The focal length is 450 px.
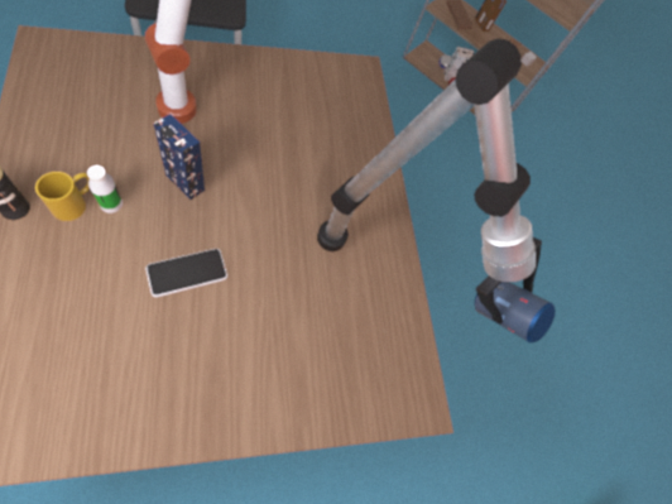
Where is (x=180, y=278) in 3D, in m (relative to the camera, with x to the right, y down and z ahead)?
(-0.320, 0.055, 0.920)

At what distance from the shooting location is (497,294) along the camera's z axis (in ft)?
2.469

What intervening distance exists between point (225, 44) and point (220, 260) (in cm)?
64.1

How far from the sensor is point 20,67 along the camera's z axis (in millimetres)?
1057

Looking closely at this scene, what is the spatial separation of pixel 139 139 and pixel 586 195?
7.218ft

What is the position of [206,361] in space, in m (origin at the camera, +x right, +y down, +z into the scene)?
(-0.251, 0.213, 0.872)

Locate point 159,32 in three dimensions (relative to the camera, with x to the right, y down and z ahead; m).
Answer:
(-0.347, -0.432, 0.880)

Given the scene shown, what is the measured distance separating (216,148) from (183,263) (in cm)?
30.8

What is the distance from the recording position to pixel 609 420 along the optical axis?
1857mm

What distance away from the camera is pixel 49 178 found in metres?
0.885

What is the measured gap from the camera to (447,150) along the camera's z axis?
7.485ft

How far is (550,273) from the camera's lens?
2.099 meters

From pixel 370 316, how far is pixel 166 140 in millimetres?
551

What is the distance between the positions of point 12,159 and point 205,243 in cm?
44.8

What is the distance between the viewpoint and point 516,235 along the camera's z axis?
0.627m

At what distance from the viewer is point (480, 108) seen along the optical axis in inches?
20.65

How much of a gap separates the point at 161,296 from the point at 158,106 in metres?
0.459

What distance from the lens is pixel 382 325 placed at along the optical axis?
3.205ft
